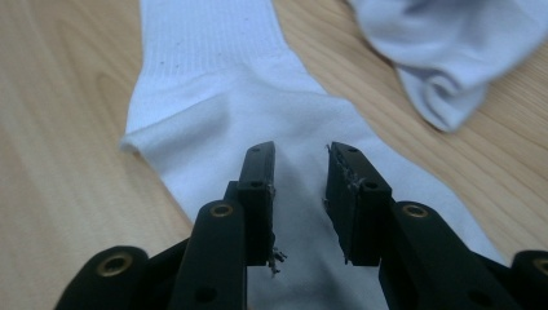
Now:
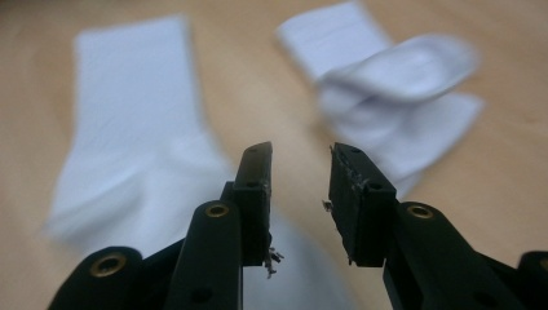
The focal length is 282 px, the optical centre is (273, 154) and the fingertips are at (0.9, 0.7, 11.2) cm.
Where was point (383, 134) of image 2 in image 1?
[440, 45]
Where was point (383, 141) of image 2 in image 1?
[439, 53]
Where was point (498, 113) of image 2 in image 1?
out of view
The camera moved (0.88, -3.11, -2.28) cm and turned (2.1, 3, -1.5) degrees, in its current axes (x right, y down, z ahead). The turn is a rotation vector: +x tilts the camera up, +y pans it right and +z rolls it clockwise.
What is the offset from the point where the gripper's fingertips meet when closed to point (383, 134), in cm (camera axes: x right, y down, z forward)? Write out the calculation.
Same point in image 1: (440, 45)
Lens distortion: small
Corrected for the turn = (440, 45) rotated by (-2.1, -3, 1.5) degrees = (421, 64)
Parallax in y = 64 - 134 = -70 px
Pixels from centre = 64 - 154 = -90 px
Depth = (focal length · move down - pixels from centre · move ahead) / parallax = (282 · (-3.11) - (-90) · (-2.28)) / (-70) = (-877.02 - 205.2) / (-70) = -1082.22 / (-70) = 15.5 cm
Right of the camera = (x - centre x) · depth / focal length = (383 - 273) · 15.5 / 282 = 6.0 cm
Down from the camera = (y - centre y) · depth / focal length = (134 - 154) · 15.5 / 282 = -1.1 cm
Offset = (right, down, depth) - fingertips = (6.0, -1.1, 15.5) - (0.9, 0.7, 11.2) = (5.1, -1.8, 4.3) cm
If I closed now, would that point be between the fingertips? no
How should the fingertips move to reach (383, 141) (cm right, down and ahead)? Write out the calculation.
Same point in image 1: (439, 53)
Lens distortion: small
Corrected for the turn = (439, 53) rotated by (-2.1, -3, 1.5) degrees = (420, 71)
Parallax in y = 71 - 141 = -70 px
Pixels from centre = 71 - 154 = -83 px
Depth = (focal length · move down - pixels from centre · move ahead) / parallax = (282 · (-3.11) - (-83) · (-2.28)) / (-70) = (-877.02 - 189.24) / (-70) = -1066.26 / (-70) = 15.2 cm
Right of the camera = (x - centre x) · depth / focal length = (383 - 273) · 15.2 / 282 = 5.9 cm
Down from the camera = (y - centre y) · depth / focal length = (141 - 154) · 15.2 / 282 = -0.7 cm
Offset = (right, down, depth) - fingertips = (5.9, -0.7, 15.2) - (0.9, 0.7, 11.2) = (5.0, -1.4, 4.0) cm
If I closed now, would that point be between the fingertips? no
